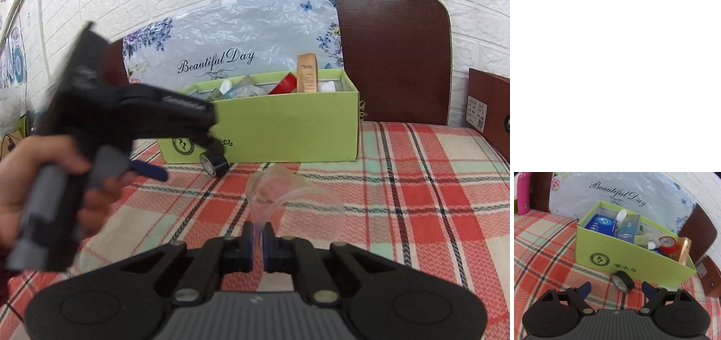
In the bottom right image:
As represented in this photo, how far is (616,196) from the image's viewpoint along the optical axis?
23.5 centimetres

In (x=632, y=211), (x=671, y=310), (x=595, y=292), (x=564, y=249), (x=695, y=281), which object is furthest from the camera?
(x=695, y=281)

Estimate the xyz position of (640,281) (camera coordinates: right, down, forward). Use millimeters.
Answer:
(56, 49, 210)

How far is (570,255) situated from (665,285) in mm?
241

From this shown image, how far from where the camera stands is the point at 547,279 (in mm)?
138

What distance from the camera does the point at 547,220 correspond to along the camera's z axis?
0.771 feet

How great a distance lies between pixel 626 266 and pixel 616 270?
0.02 metres

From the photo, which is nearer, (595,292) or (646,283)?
(646,283)

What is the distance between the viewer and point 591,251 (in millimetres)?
154

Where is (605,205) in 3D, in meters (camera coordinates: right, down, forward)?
(-0.028, -0.149, 0.236)

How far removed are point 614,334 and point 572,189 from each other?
13.54 inches

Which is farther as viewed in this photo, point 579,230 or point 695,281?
point 695,281

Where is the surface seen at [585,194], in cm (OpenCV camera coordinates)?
(-9.3, -20.0, 23.3)

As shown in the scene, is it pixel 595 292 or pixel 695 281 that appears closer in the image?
pixel 595 292

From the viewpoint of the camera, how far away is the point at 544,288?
0.13 meters

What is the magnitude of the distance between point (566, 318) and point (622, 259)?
128 mm

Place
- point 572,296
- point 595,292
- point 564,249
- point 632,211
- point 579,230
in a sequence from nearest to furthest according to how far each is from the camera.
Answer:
point 572,296, point 579,230, point 595,292, point 564,249, point 632,211

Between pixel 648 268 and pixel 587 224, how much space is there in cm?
14.2

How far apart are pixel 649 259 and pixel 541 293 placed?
195 millimetres

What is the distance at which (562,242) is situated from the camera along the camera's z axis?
0.20 m

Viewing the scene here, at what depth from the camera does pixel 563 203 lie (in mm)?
254

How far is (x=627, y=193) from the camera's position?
223 millimetres

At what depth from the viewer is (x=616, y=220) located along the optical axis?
22.3 centimetres
